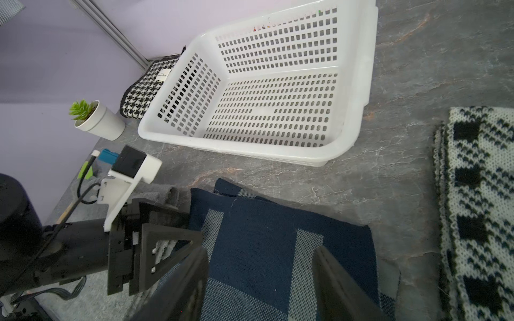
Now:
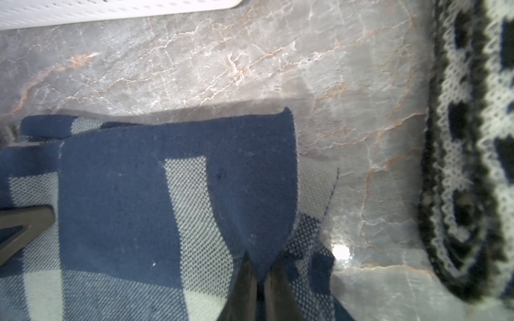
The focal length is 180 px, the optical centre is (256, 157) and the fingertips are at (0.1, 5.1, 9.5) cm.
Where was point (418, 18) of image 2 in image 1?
[427, 194]
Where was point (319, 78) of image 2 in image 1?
[365, 212]
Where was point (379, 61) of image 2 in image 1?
[404, 212]
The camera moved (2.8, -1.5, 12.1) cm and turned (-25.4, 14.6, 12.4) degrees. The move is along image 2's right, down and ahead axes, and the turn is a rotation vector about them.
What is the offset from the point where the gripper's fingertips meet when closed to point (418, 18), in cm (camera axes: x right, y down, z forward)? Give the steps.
Same point in image 1: (427, 194)
Lens distortion: small, but non-square pixels can throw off triangulation
Depth ≈ 11.4 cm
Right of the camera ≈ 10.3 cm
Down from the camera ≈ -8.3 cm
From the fingertips = (right, down, depth) - fingertips = (10.3, -8.3, 11.4) - (0.1, 5.1, 9.5) = (10.2, -13.4, 1.9) cm
Between the fingers? no
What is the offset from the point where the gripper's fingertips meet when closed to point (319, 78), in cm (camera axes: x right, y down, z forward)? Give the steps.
Same point in image 1: (365, 212)
Lens distortion: small, but non-square pixels can throw off triangulation
Depth ≈ 12.6 cm
Right of the camera ≈ 4.4 cm
Down from the camera ≈ -5.2 cm
From the fingertips = (right, down, depth) - fingertips = (4.4, -5.2, 12.6) - (0.1, 5.1, 9.5) = (4.3, -10.3, 3.1) cm
Between the fingers? no
